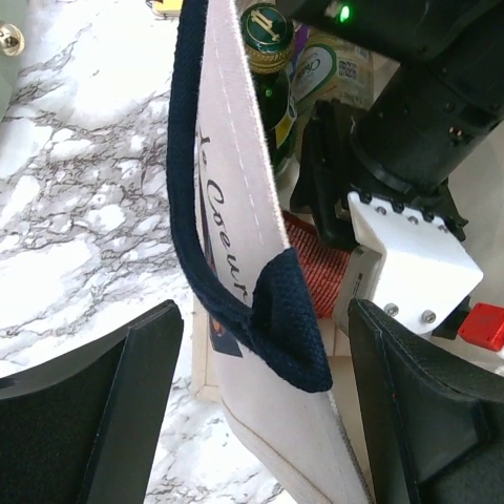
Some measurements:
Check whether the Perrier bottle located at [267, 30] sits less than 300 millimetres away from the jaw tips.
Yes.
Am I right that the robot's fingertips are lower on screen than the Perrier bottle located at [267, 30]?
Yes.
